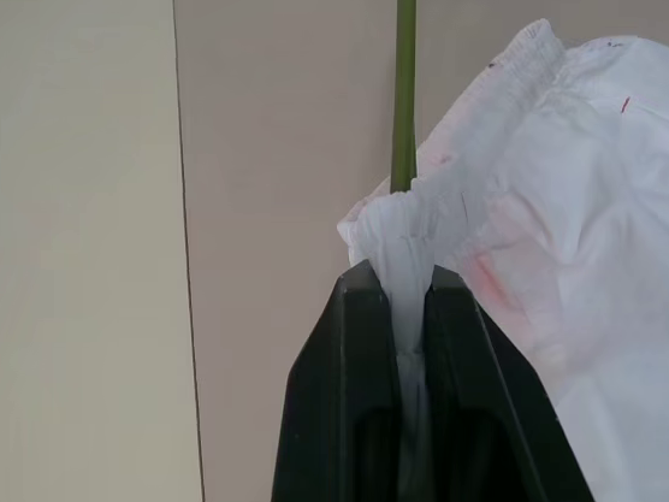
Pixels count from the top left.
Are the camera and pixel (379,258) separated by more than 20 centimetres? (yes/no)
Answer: no
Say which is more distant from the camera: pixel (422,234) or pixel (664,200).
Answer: pixel (664,200)
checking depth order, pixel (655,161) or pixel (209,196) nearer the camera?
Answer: pixel (655,161)
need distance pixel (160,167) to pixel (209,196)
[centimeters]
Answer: 5.0
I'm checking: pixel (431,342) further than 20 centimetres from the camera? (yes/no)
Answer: no
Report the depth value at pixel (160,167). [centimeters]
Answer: 32.5
